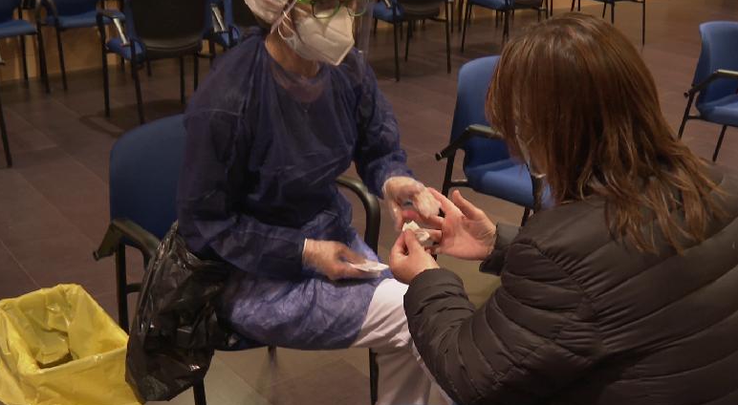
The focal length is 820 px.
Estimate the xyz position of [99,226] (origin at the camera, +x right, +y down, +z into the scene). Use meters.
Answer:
(-1.15, 0.10, 3.48)

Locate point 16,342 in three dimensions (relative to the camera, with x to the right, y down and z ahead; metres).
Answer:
(-0.84, 0.34, 1.95)

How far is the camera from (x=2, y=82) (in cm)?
572

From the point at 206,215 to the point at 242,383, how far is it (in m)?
0.97

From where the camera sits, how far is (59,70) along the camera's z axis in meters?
5.96

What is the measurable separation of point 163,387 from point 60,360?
54cm

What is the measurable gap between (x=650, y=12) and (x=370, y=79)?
7832 mm

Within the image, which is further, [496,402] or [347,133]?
[347,133]

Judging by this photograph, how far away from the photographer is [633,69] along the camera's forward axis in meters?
1.16

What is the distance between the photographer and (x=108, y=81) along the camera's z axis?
5461mm

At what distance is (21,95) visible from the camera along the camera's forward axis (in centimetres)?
543

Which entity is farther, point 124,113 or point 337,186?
point 124,113

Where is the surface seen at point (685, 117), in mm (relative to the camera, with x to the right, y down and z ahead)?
(1495, -399, 3894)

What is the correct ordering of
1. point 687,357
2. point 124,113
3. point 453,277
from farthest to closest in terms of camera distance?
point 124,113 > point 453,277 > point 687,357

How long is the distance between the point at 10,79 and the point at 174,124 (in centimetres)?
426

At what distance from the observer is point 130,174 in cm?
201

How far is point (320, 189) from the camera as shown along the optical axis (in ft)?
5.99

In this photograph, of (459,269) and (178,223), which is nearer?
(178,223)

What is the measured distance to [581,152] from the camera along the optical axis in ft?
3.86

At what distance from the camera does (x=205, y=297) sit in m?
1.74

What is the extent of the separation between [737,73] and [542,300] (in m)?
2.95

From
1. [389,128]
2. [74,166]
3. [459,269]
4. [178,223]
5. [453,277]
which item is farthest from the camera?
[74,166]

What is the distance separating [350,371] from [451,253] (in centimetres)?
95
